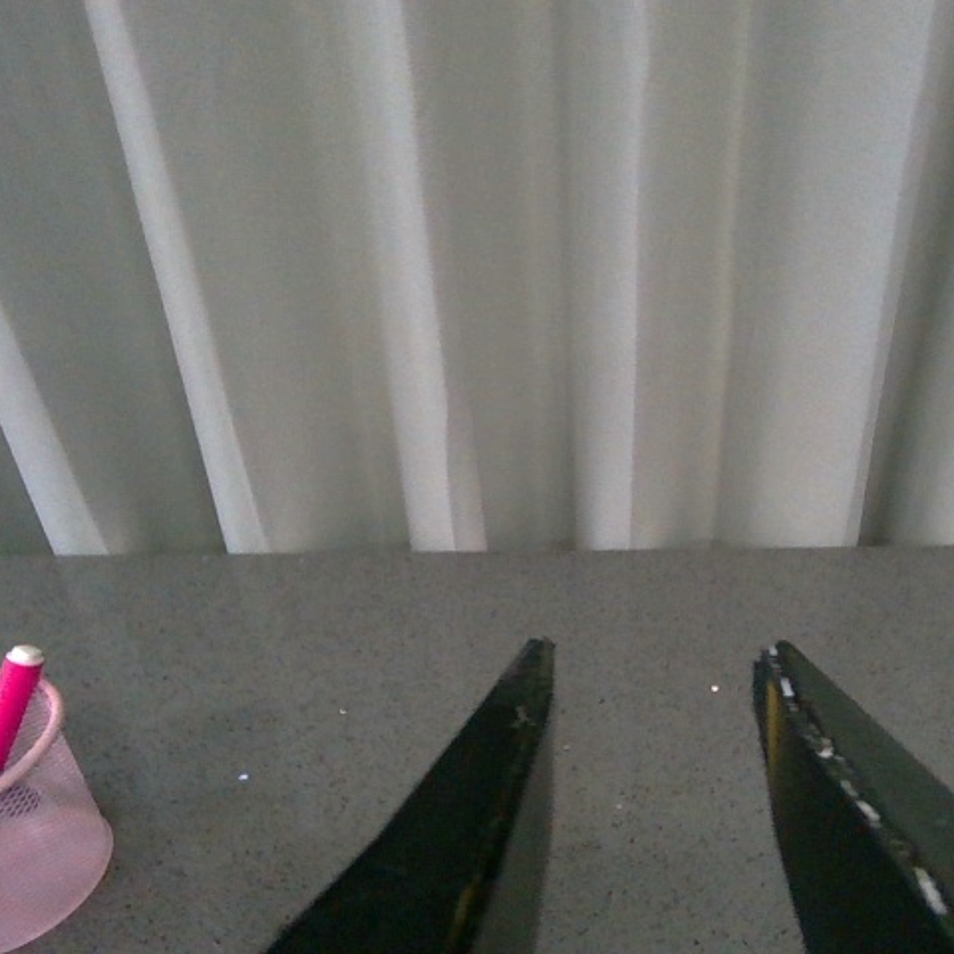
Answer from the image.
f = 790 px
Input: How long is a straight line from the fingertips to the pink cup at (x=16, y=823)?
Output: 357 mm
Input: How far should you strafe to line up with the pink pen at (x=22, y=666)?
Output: 230 mm left
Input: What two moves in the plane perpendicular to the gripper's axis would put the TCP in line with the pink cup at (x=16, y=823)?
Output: 245 mm left, then 219 mm down
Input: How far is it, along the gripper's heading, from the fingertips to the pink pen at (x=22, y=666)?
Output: 159 mm
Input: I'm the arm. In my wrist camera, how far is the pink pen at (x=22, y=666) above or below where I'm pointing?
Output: 150 mm down
